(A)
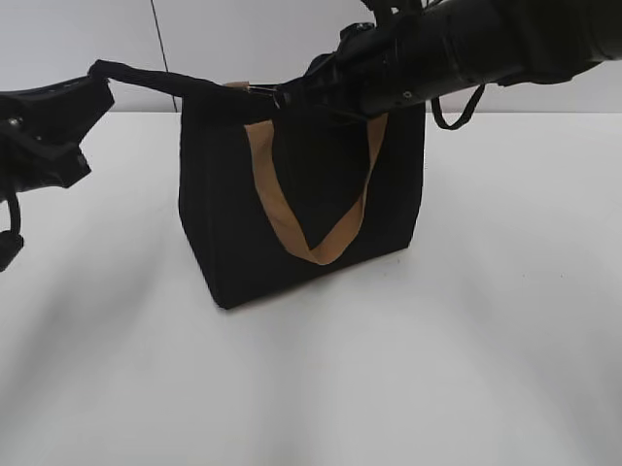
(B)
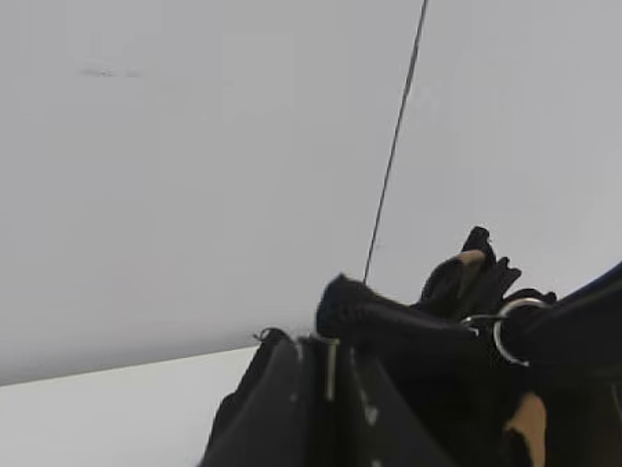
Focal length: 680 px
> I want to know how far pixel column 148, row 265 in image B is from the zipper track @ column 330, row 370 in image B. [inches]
17.9
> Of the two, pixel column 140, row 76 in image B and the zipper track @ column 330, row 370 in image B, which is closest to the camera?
zipper track @ column 330, row 370 in image B
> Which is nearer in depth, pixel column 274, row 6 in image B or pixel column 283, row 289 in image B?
pixel column 274, row 6 in image B
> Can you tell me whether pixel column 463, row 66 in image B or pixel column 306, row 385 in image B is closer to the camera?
pixel column 306, row 385 in image B
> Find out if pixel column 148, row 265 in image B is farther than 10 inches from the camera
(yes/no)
yes
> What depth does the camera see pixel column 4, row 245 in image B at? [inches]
18.9
